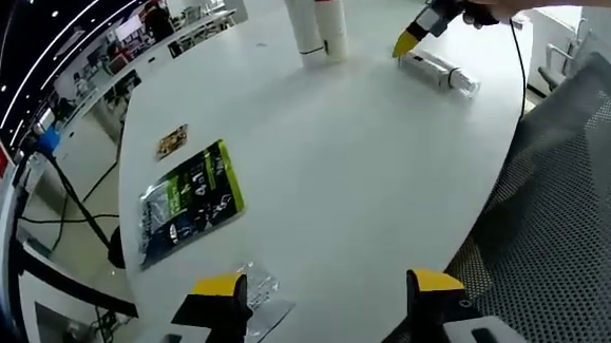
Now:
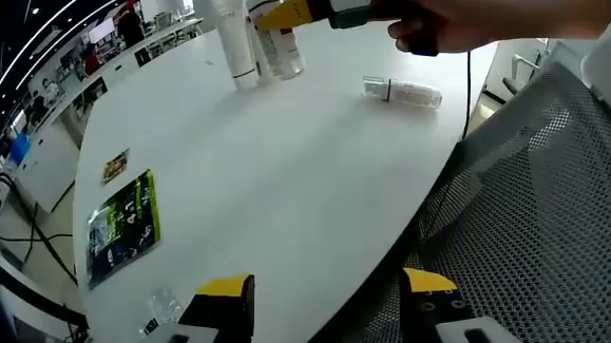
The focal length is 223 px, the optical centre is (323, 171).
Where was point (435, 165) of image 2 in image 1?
[504, 139]
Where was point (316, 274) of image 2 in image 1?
[422, 233]
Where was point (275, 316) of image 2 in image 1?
[387, 278]
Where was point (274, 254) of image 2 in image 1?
[381, 216]
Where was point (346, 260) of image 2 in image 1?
[447, 219]
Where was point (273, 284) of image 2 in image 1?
[383, 245]
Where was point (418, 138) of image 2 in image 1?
[486, 116]
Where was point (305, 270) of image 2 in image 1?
[412, 230]
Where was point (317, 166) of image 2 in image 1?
[406, 135]
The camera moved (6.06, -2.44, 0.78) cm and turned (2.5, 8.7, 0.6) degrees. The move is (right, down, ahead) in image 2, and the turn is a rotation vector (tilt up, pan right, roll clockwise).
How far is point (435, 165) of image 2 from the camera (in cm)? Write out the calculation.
Same point in image 1: (504, 139)
Lens distortion: too large to triangulate
Depth by eye ≈ 22.8 cm
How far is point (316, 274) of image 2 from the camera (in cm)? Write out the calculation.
Same point in image 1: (422, 233)
Lens distortion: too large to triangulate
Depth by eye ≈ 16.1 cm
